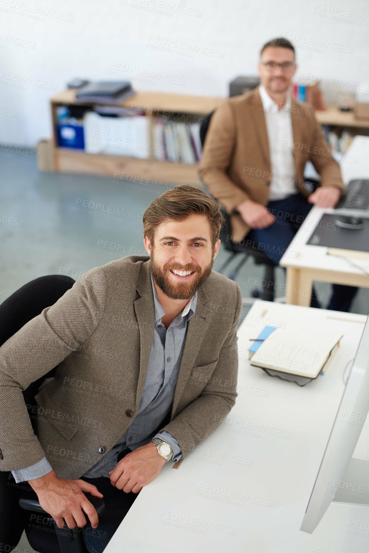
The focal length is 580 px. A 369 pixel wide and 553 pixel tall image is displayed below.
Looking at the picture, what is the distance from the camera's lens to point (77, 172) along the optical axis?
542cm

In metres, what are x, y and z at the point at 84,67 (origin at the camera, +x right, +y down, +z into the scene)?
(-0.94, -1.95, 5.46)

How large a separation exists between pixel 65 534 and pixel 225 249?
215 cm

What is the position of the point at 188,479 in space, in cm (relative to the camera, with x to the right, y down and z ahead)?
(1, 49, 141)

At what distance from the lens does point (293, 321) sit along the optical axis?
6.76ft

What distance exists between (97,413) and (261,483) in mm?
457

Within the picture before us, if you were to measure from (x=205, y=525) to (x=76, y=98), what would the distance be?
4.43m

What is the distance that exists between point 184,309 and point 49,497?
1.91 feet

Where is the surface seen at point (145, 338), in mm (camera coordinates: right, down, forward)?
(-101, 161, 1518)

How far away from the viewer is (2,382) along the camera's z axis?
1389mm

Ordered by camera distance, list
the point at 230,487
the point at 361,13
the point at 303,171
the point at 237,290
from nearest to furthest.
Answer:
the point at 230,487 < the point at 237,290 < the point at 303,171 < the point at 361,13

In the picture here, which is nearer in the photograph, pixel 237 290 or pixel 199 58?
pixel 237 290

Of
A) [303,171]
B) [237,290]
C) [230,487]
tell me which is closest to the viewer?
[230,487]

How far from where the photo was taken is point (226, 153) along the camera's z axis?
3.27m

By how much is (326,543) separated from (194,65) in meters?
4.67

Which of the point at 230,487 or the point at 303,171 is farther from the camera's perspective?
the point at 303,171

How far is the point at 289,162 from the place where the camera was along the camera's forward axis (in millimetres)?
3439

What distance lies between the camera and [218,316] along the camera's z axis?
164 centimetres

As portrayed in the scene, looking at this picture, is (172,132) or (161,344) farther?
(172,132)

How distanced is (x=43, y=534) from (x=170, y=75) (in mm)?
4544

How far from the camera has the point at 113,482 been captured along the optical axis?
1458 mm

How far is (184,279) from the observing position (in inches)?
60.6

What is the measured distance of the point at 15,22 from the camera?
5.37 meters
